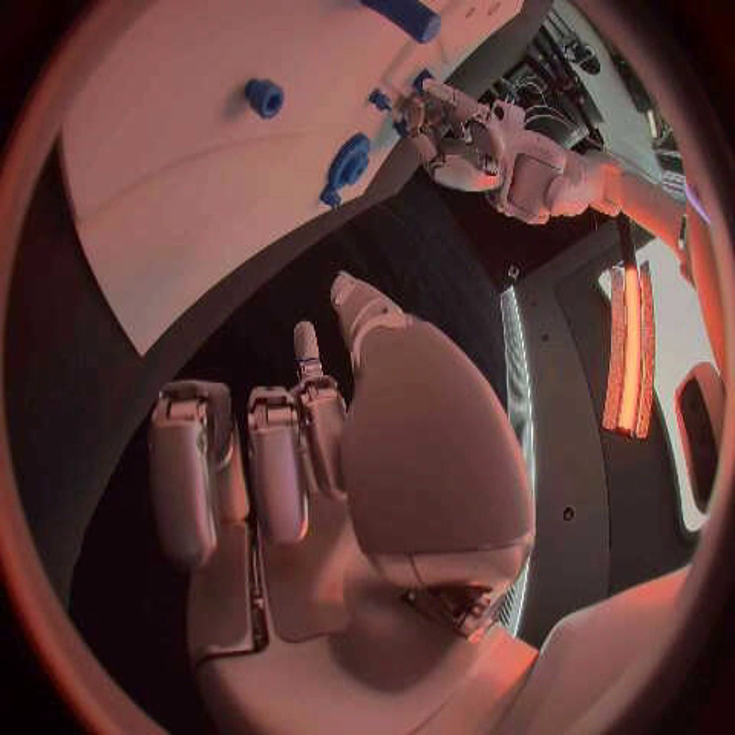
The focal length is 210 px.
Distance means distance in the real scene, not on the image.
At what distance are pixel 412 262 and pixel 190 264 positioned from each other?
1.337 m

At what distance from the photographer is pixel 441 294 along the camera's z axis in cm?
136.8

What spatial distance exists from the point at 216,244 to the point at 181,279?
0.035 m

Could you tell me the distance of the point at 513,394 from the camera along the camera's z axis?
1588mm

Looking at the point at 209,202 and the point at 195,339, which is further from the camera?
the point at 195,339

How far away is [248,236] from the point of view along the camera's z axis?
0.160 m

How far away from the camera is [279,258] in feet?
0.915

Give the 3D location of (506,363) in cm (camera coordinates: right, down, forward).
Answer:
(143.1, -2.2, 176.6)

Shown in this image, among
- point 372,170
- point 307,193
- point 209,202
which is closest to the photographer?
point 209,202

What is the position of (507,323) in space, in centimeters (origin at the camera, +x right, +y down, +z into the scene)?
(162.8, -38.3, 196.1)

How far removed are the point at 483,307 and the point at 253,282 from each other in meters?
2.030

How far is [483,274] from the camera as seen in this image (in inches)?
79.07

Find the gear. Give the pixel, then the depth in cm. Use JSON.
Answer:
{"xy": [348, 166], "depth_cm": 19.0}

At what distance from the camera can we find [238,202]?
0.117 m

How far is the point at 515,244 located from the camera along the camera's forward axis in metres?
1.841

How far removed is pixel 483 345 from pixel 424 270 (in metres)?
0.724

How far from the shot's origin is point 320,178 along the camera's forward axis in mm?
188

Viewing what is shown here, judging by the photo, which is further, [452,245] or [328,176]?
[452,245]
